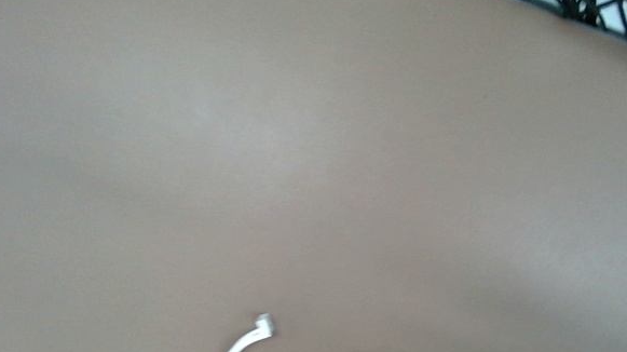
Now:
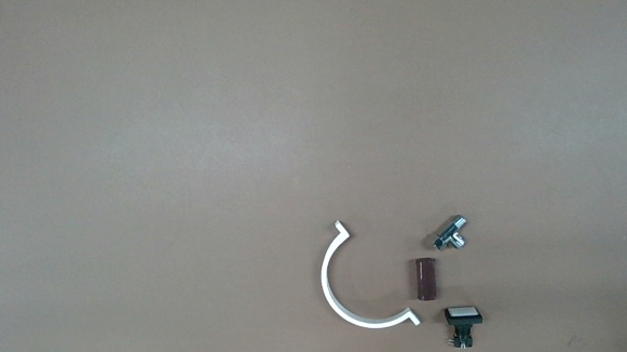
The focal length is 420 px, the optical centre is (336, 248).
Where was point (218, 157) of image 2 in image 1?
[171, 195]
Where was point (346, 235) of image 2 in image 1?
[267, 334]
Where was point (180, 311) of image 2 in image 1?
[67, 332]
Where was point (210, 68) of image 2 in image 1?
[201, 103]
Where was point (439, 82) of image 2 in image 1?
[427, 222]
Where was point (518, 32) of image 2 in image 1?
[526, 208]
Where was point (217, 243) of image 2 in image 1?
[133, 281]
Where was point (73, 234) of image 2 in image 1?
out of view
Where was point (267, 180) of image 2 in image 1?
[211, 241]
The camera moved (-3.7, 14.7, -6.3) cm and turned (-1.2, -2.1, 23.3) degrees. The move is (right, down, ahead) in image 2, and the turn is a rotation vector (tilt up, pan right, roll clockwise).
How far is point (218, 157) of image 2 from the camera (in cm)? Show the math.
In image 1: (171, 195)
Lens distortion: small
With the camera's turn undone = (171, 195) rotated by (1.2, 2.1, -23.3) degrees = (179, 253)
Disparity in y = 253 - 157 = 96 px
Pixels from centre = 253 - 248 = 5 px
Depth = (focal length * move down - pixels from centre * move ahead) / disparity = (420 * 14.7 - 5 * (-6.3)) / 96 = (6174 - (-31.5)) / 96 = 6205.5 / 96 = 64.6 cm
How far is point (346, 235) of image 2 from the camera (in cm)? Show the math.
In image 1: (267, 334)
Lens distortion: small
With the camera's turn undone = (267, 334) rotated by (1.2, 2.1, -23.3) degrees = (320, 342)
Disparity in y = 342 - 235 = 107 px
Pixels from centre = 342 - 248 = 94 px
Depth = (focal length * move down - pixels from centre * move ahead) / disparity = (420 * 14.7 - 94 * (-6.3)) / 107 = (6174 - (-592.2)) / 107 = 6766.2 / 107 = 63.2 cm
